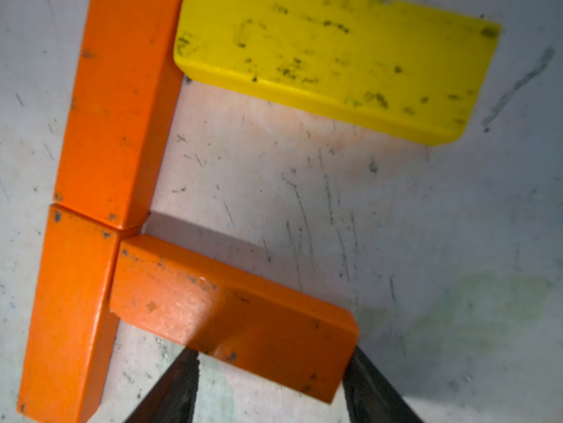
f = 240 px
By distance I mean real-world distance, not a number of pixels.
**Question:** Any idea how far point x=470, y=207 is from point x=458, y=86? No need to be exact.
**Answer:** approx 4 cm

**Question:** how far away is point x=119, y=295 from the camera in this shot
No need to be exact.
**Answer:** 8 cm or so.

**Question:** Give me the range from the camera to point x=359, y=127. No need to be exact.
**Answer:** The depth is 9 cm.

